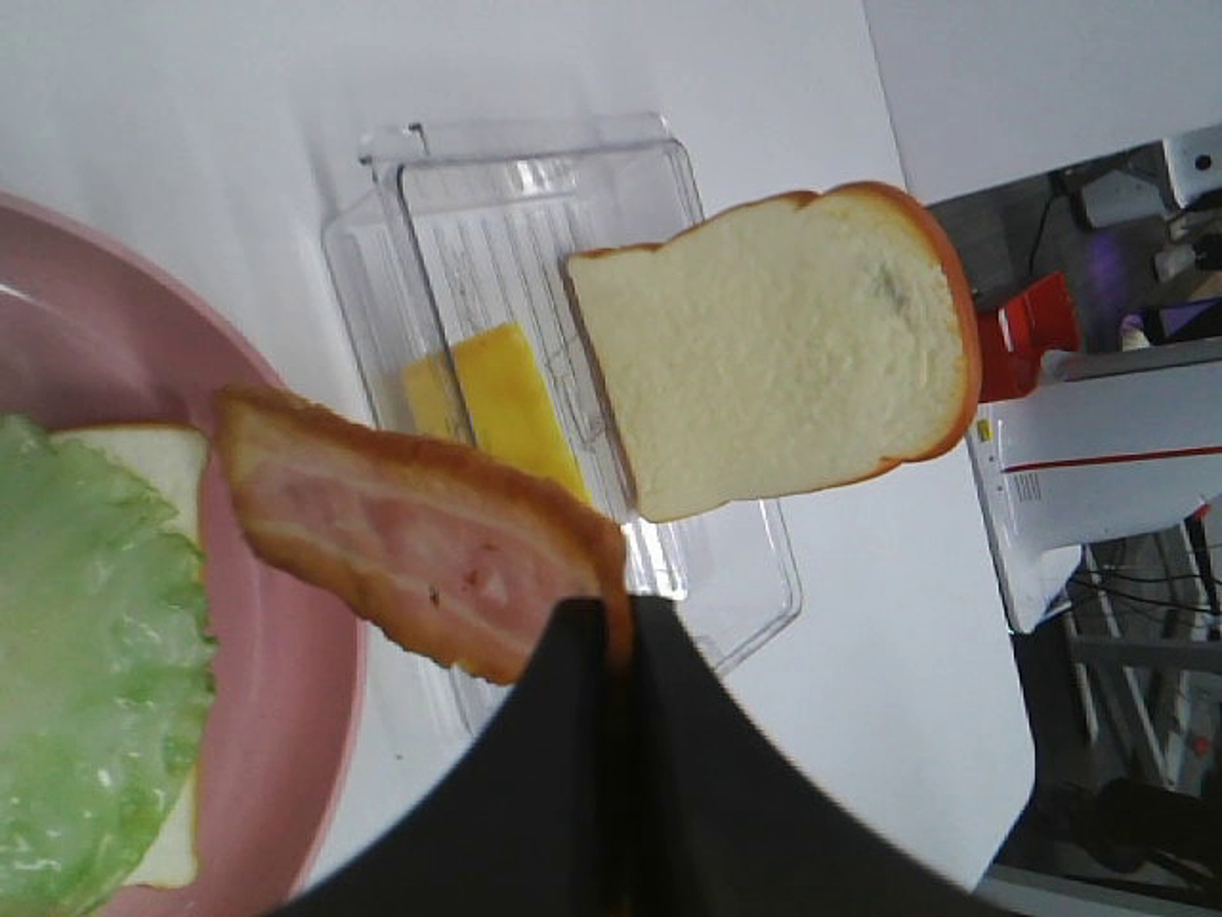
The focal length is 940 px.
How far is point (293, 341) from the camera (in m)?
0.28
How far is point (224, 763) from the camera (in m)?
0.24
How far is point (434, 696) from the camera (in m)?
0.30
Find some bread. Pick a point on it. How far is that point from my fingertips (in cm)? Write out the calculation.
Where the fingertips would meet: at (606, 664), depth ≈ 12.1 cm
Bread: at (787, 348), depth ≈ 31.8 cm
Forward = object depth - fingertip depth = 31.8 - 12.1 = 19.7 cm
Right of the fingertips ≈ 6.1 cm
Down from the fingertips ≈ -5.5 cm
Straight-line distance = √(forward² + right² + down²) = √(19.7² + 6.1² + (-5.5)²) = 21.3 cm
